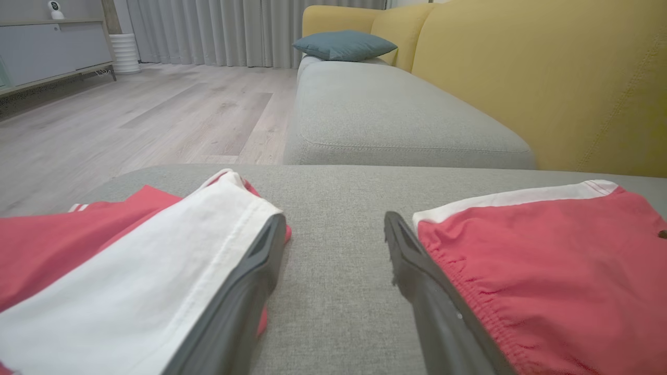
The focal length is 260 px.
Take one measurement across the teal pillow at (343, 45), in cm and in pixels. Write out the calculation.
Actual span ≈ 64.2 cm
Endpoints: (293, 45), (396, 45)
Apparent span = 396 − 293 = 103 px
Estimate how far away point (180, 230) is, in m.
0.140
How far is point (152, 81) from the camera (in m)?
2.300
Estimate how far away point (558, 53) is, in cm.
54.7
